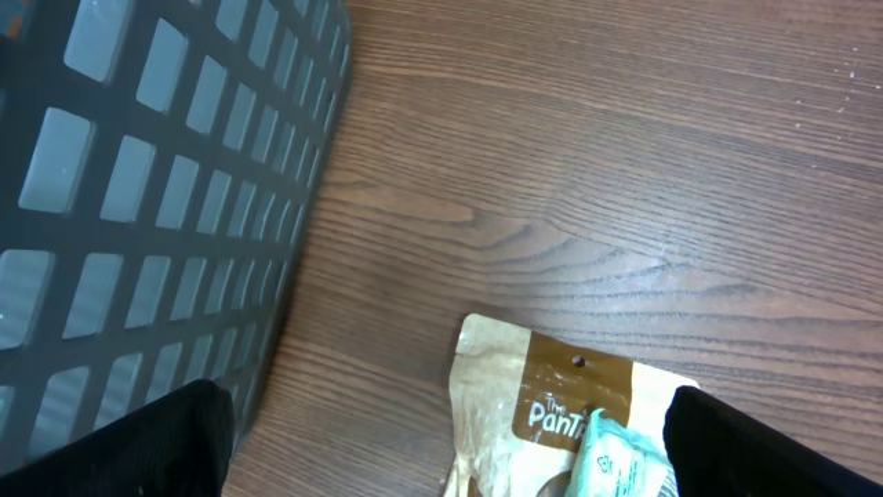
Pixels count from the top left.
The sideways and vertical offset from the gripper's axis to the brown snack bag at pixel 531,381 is 5 centimeters to the right and 12 centimeters down.
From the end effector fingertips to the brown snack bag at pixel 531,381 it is 19 centimeters.
